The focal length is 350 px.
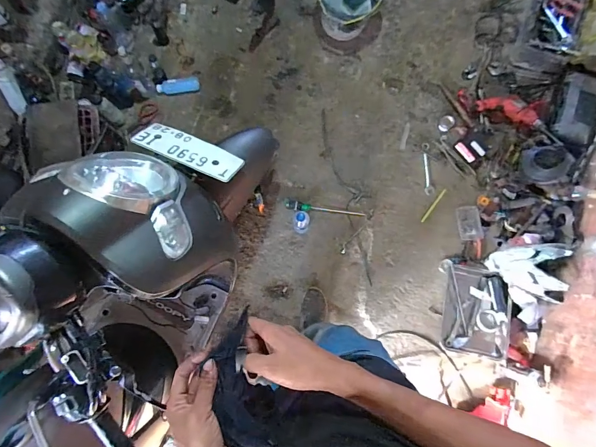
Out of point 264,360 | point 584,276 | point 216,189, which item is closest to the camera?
point 264,360

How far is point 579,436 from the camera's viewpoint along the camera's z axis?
1.119 metres

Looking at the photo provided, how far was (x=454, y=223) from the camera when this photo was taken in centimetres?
152.5

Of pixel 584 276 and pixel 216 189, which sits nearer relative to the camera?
pixel 216 189

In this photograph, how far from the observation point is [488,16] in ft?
5.467

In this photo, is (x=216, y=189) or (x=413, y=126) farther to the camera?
(x=413, y=126)

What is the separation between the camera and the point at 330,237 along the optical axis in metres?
1.530

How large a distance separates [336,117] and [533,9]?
97.4 cm

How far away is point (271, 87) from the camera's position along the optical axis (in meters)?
1.588

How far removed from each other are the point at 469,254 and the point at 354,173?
593 mm

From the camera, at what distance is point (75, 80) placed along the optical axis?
1487mm

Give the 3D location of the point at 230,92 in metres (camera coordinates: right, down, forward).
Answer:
(-0.305, -0.577, 1.589)

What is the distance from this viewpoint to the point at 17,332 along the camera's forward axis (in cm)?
47.5

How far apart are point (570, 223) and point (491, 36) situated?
0.897 m

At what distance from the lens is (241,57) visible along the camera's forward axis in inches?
63.14

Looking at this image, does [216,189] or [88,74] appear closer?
[216,189]

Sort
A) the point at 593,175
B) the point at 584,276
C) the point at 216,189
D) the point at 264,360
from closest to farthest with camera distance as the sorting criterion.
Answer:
the point at 264,360 < the point at 216,189 < the point at 584,276 < the point at 593,175

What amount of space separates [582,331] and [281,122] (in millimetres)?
1402

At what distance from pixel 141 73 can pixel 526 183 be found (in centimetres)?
169.8

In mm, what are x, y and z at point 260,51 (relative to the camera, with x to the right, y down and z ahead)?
(-170, -761, 1609)

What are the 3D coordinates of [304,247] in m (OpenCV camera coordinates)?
(0.026, 0.111, 1.512)

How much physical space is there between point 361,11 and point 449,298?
130.5cm

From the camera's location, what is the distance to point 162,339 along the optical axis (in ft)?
3.984
